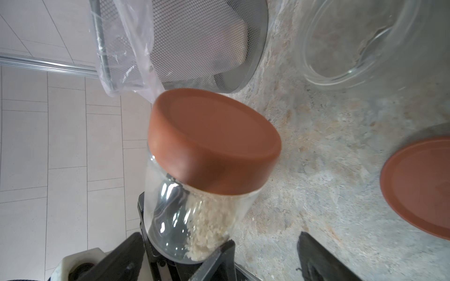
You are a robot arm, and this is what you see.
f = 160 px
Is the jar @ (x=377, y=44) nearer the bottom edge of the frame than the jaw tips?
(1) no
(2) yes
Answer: 1
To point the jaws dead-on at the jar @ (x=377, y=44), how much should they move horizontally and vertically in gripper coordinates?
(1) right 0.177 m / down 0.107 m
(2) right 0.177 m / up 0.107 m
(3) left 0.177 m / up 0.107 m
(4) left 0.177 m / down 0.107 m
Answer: 2
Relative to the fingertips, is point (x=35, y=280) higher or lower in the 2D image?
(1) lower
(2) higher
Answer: 1
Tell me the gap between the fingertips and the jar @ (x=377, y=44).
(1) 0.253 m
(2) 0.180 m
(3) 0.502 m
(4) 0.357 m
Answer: 1
